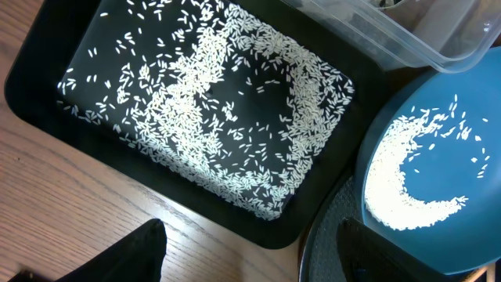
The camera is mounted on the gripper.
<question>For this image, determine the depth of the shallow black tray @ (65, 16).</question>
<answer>21.1 cm</answer>
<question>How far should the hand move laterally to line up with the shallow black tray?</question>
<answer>15.7 cm left</answer>
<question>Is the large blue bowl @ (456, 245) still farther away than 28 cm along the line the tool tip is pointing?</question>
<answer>no</answer>
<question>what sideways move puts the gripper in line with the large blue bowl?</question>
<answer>21.7 cm right</answer>
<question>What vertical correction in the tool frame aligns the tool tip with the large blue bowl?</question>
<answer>14.5 cm down</answer>
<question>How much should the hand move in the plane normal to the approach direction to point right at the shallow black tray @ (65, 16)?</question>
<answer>15.7 cm left, 7.4 cm up</answer>
